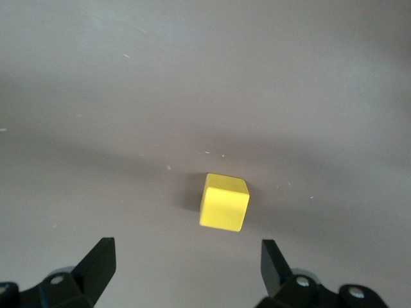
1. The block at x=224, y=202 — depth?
Relative to the camera, the block at x=224, y=202 sits at a depth of 11.2in.
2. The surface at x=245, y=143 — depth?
Relative to the camera, the surface at x=245, y=143 sits at a depth of 12.4in.
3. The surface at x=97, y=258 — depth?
Relative to the camera, the surface at x=97, y=258 sits at a depth of 5.0in.
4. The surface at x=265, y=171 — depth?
Relative to the camera, the surface at x=265, y=171 sits at a depth of 12.8in.
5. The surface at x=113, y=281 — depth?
Relative to the camera, the surface at x=113, y=281 sits at a depth of 15.0in.
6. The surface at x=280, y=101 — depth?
Relative to the camera, the surface at x=280, y=101 sits at a depth of 11.7in.
